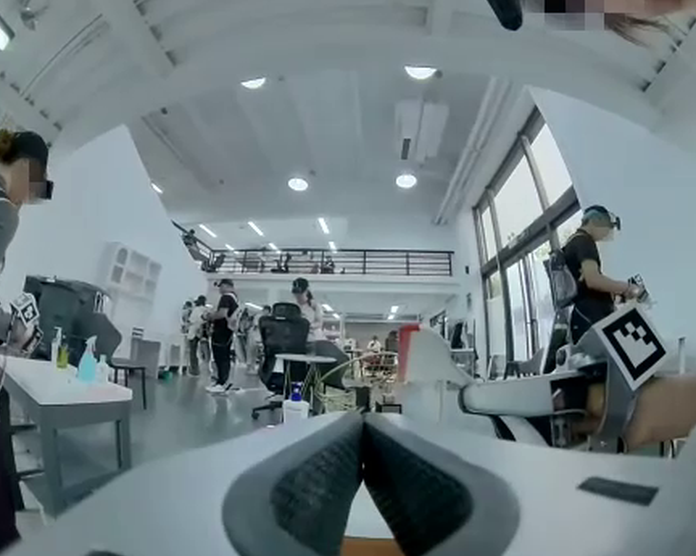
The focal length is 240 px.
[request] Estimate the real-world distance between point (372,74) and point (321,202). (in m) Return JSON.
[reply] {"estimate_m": 4.01}
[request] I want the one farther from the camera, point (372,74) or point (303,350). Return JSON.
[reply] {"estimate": "point (372,74)"}
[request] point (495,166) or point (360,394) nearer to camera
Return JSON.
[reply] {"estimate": "point (360,394)"}
